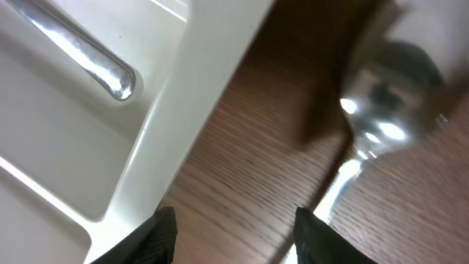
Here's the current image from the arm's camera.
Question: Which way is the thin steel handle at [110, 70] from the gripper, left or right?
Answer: Left.

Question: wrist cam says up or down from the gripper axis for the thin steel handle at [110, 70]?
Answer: Move up in the image.

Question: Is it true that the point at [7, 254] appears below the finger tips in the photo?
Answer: Yes.

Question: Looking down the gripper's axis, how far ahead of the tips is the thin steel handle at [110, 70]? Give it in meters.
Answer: Approximately 0.059 meters.

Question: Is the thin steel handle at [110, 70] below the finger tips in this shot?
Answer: No.

